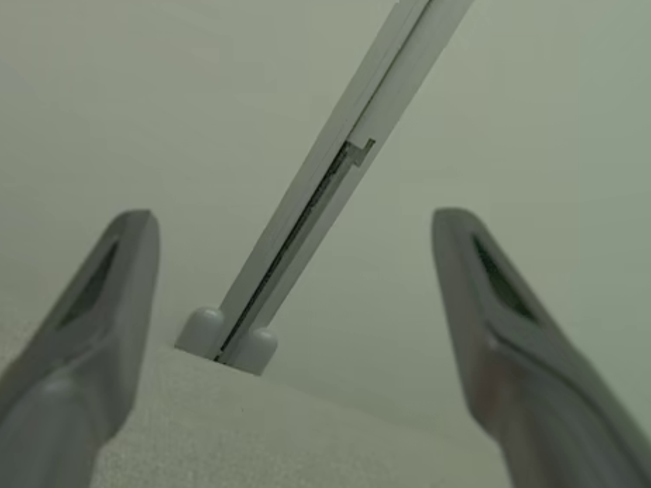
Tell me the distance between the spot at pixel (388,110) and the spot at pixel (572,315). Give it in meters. 0.380m.
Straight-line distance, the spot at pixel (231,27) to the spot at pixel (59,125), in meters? 0.195m.
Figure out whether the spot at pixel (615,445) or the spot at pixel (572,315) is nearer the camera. The spot at pixel (615,445).
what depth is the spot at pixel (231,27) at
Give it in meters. 0.657m.
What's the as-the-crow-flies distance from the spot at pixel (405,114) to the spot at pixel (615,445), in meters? 0.691m.
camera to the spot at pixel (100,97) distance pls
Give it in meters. 0.659m.
